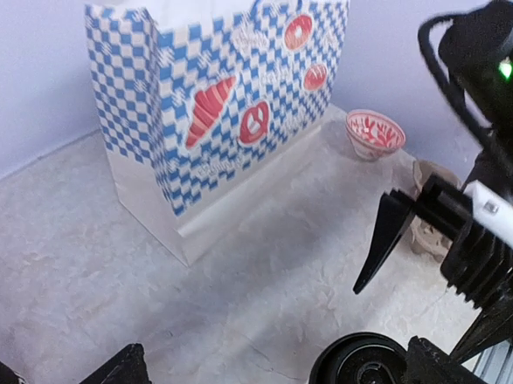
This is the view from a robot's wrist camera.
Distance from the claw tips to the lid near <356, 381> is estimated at 12.9 centimetres.
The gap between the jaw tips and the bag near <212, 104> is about 20.7 centimetres.
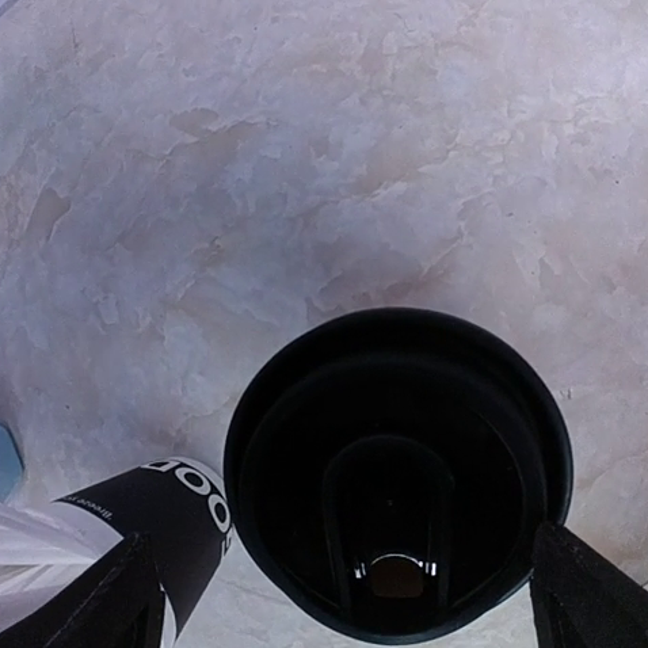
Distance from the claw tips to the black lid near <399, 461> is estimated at 2.5 centimetres.
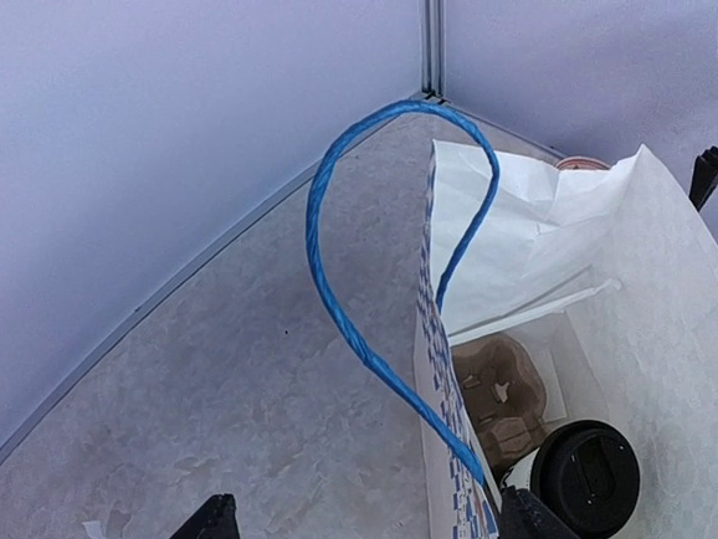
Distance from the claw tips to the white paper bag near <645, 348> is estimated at 26.3 centimetres.
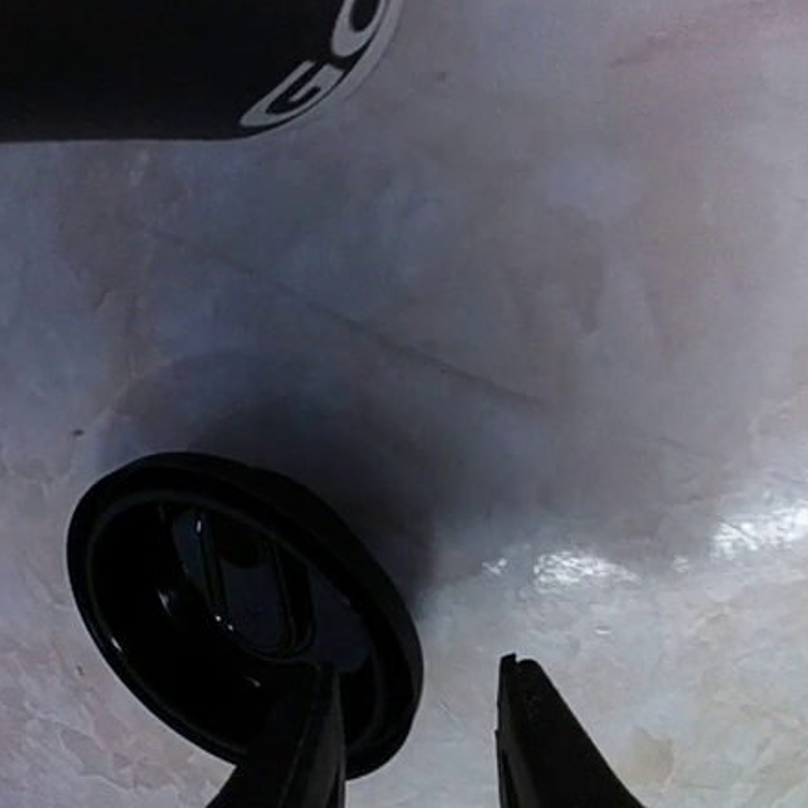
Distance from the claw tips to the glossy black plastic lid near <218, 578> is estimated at 7.0 centimetres.
